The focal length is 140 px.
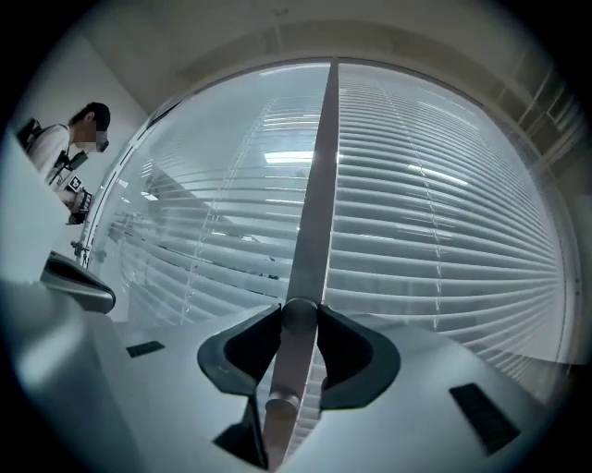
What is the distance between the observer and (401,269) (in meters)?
0.135

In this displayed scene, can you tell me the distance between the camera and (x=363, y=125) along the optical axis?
0.215m

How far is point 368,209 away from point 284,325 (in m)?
0.161

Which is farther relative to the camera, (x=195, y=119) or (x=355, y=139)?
(x=195, y=119)

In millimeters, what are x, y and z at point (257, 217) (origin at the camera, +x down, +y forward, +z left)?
(-24, 190, 54)

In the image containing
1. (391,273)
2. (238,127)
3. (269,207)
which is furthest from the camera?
(238,127)

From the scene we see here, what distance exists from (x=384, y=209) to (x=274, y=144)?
216mm

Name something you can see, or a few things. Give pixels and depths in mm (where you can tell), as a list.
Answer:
- grey round wand (299, 318): 111 mm
- person (70, 149)

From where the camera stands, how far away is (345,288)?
0.139 metres

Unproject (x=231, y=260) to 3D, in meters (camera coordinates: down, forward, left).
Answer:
(0.035, 0.175, 0.086)

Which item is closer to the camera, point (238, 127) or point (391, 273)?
point (391, 273)

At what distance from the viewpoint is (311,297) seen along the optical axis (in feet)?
0.398

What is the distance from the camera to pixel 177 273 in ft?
0.593

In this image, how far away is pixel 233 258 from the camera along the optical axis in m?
0.176

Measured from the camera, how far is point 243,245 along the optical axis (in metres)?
0.180

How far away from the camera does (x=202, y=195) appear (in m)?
0.222

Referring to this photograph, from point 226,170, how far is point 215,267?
0.560 feet

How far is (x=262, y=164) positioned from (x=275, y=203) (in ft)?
0.271
